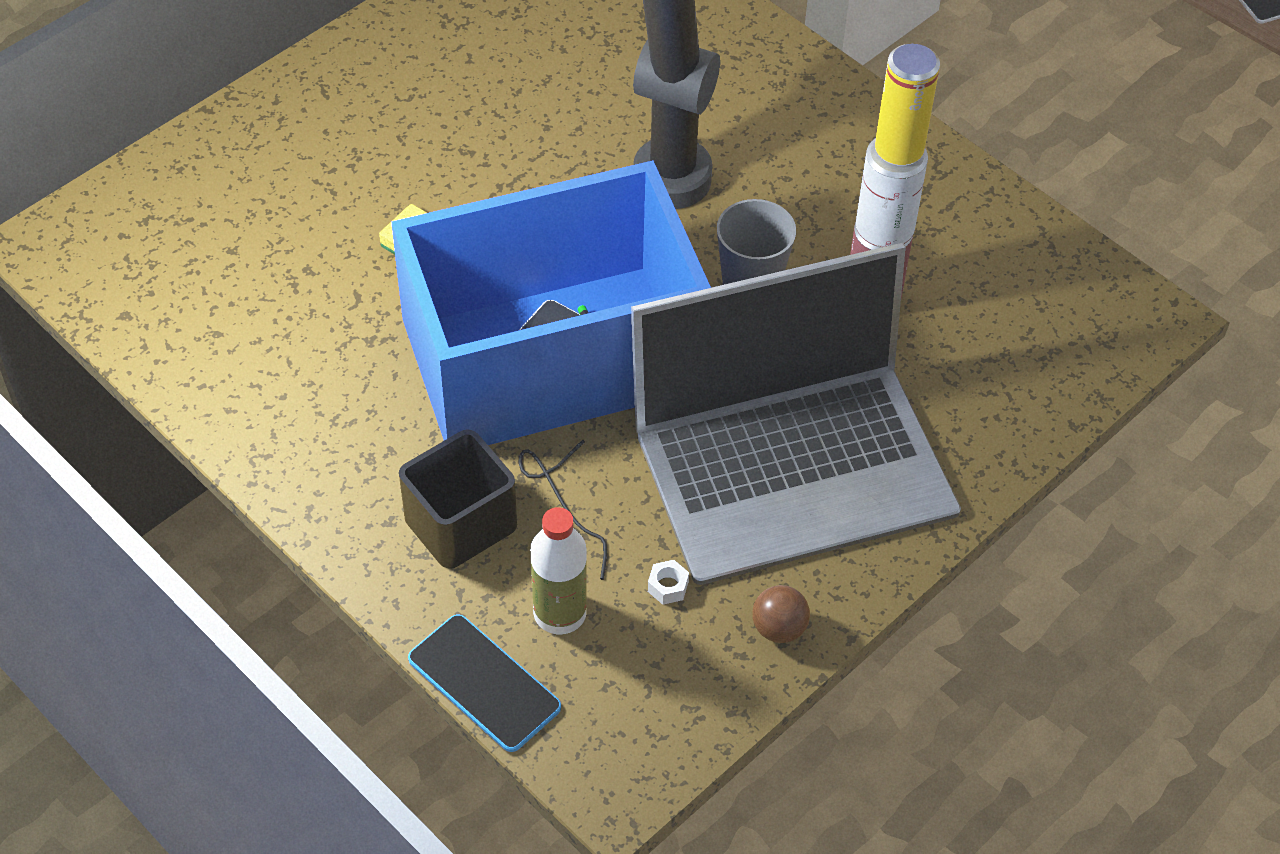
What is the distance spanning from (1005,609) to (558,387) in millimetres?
1047

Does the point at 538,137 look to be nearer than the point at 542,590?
No

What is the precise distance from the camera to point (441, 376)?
2.210 meters

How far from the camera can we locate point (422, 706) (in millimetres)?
2968

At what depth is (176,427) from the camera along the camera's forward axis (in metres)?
2.342

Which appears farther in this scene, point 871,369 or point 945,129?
point 945,129

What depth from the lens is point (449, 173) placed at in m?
2.570

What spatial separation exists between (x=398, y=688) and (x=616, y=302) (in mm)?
801

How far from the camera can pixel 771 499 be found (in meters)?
2.285

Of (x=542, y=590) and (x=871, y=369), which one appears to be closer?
(x=542, y=590)

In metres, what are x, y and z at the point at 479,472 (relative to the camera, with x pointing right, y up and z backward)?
(-0.173, -0.049, -2.280)

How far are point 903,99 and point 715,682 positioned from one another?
24.73 inches

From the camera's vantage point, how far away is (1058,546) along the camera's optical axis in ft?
10.313

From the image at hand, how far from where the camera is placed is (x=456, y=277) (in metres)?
2.387

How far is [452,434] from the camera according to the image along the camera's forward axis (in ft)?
7.538

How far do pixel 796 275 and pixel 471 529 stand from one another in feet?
1.423

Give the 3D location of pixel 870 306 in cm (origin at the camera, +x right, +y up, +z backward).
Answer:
(25.1, 13.1, -230.5)
